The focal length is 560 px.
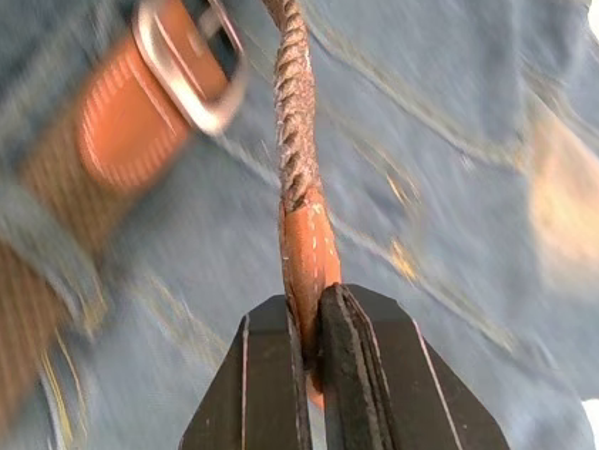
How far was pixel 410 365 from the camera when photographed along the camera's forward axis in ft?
0.23

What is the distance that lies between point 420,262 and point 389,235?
0.03 meters

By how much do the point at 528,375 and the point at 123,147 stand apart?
0.791ft

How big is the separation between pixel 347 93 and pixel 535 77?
0.586 feet

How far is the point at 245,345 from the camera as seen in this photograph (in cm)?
7.5

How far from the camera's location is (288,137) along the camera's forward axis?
10.3cm

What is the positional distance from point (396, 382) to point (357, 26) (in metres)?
0.21

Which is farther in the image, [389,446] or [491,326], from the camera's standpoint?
[491,326]

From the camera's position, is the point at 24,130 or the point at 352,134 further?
the point at 352,134

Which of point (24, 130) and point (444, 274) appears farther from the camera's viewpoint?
point (444, 274)

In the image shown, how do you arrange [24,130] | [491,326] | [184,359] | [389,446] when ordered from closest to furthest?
[389,446] → [24,130] → [184,359] → [491,326]

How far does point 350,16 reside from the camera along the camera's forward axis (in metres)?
0.25

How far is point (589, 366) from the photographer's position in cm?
39.3

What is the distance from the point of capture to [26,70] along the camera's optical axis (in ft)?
0.47

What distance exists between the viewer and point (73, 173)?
0.14 metres

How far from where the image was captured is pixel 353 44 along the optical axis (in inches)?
9.82

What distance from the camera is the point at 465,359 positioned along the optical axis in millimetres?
276

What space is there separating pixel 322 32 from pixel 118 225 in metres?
0.12

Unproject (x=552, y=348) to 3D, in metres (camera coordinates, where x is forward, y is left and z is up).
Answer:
(0.356, -0.161, -0.078)

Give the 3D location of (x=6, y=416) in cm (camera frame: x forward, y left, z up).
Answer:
(13.5, 7.3, -4.8)

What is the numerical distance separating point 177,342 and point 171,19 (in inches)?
3.92

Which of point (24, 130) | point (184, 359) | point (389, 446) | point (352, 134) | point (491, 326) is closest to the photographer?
point (389, 446)

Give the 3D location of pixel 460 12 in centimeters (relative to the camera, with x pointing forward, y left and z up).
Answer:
(31.2, -8.7, 11.6)
